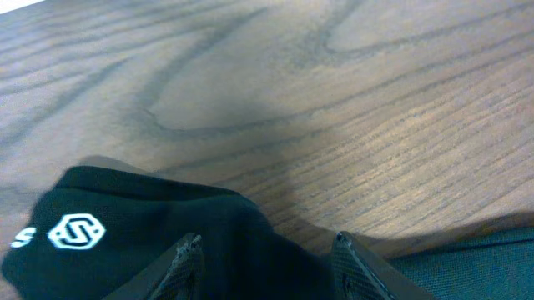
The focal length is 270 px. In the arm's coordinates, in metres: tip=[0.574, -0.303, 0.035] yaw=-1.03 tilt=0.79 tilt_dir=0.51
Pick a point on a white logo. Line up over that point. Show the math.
White logo: at (77, 233)
Going straight down, the gripper lands at: (264, 245)
Gap right in the image ≈ -0.085 m
Gap up in the image ≈ 0.004 m
Image right, in the arm's axes = (cos(yaw), sin(yaw)) = (cos(-1.03), sin(-1.03)) = (0.515, -0.857)
Image up, in the arm's axes = (-sin(yaw), cos(yaw)) = (0.857, 0.515)
Move = gap right × image right + gap up × image up = -0.085 × (0.515, -0.857) + 0.004 × (0.857, 0.515) = (-0.040, 0.075) m
Goal = tip + move = (0.574, -0.303) + (-0.040, 0.075) = (0.534, -0.228) m
Length of the move = √((-0.040)² + 0.075²) = 0.085 m
Already lined up (within 0.02 m)? 0.085 ≥ 0.02, so no
